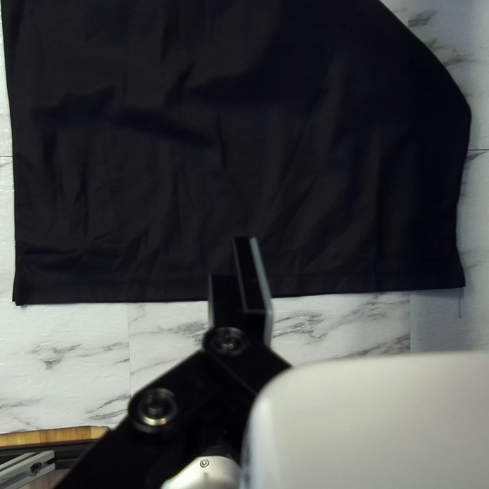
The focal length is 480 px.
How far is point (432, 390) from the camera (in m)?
0.073
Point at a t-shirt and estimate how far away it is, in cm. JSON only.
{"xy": [225, 119], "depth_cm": 48.2}
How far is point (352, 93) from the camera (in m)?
0.497
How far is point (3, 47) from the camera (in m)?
0.452
